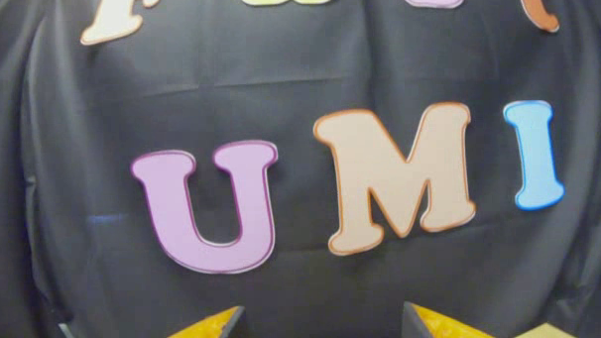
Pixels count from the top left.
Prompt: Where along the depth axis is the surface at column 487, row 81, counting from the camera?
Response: 27.1 in

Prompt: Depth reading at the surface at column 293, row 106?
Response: 24.8 in

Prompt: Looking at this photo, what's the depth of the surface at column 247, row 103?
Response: 24.5 in

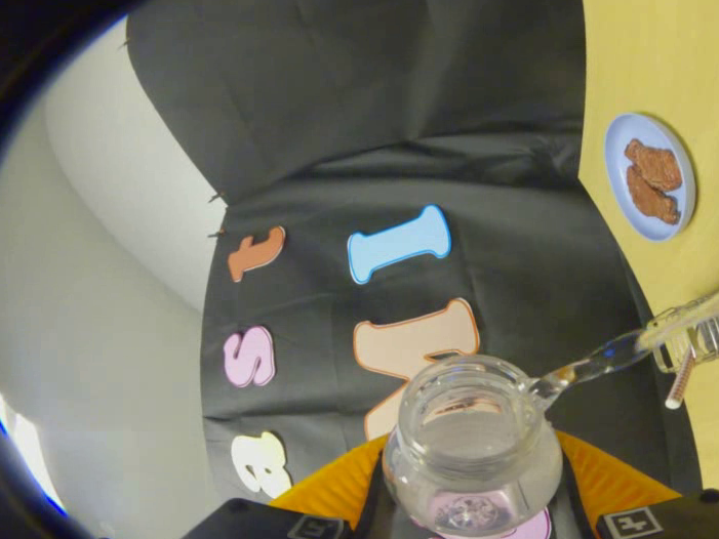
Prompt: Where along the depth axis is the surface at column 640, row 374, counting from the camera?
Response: 17.3 in

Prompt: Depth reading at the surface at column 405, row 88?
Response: 40.0 in

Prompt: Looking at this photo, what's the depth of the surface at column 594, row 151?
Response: 21.5 in

